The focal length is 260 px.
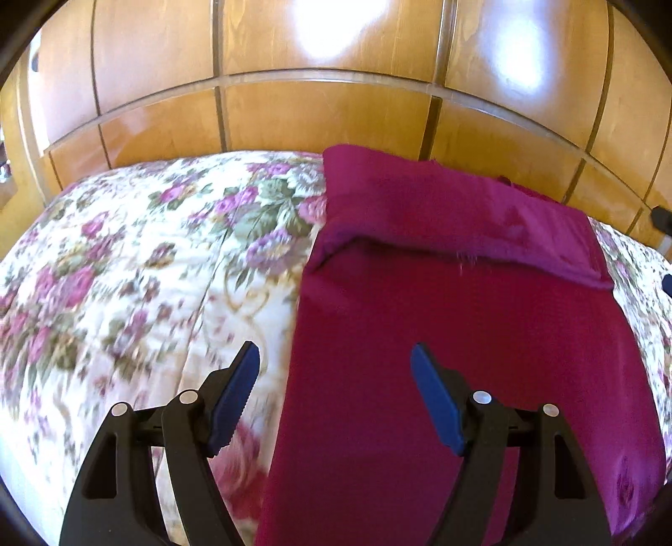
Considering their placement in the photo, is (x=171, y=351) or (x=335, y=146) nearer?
(x=171, y=351)

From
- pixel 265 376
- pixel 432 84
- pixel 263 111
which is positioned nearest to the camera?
pixel 265 376

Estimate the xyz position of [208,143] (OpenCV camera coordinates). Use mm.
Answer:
(-262, -282, 435)

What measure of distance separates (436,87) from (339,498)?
0.521 metres

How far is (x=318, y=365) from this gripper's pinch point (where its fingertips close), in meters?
0.029

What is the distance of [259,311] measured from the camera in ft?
0.614

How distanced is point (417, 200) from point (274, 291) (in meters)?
0.151

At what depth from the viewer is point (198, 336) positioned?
0.550ft

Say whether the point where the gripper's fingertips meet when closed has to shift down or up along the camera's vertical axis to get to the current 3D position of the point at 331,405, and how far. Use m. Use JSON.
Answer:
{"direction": "down", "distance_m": 0.036}

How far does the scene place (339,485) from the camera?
0.102 metres

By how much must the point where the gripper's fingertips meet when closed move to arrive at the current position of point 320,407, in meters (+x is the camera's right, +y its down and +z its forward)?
(-0.008, 0.037, 0.003)

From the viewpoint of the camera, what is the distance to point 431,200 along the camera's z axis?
22.6 cm

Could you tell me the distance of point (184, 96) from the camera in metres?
0.351

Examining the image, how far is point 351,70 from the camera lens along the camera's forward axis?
324 millimetres

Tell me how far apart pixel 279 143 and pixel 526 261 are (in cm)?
44.7

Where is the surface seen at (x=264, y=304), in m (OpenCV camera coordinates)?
(-0.054, 0.019, 0.191)

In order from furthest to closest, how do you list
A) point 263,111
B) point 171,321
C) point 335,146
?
point 263,111, point 335,146, point 171,321

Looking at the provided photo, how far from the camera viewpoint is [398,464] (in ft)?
0.359

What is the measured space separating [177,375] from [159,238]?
16.6cm

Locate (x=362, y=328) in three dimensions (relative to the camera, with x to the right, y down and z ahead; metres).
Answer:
(0.018, 0.032, 0.170)

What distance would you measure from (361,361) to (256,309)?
8.7 centimetres

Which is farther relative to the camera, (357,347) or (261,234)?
(261,234)

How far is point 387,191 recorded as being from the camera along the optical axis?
0.226 m

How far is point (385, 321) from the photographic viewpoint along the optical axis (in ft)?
0.571

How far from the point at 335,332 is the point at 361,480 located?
0.312 ft

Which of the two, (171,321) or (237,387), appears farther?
(171,321)

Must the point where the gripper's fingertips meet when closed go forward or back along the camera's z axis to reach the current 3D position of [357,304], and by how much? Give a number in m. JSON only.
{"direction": "forward", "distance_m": 0.052}
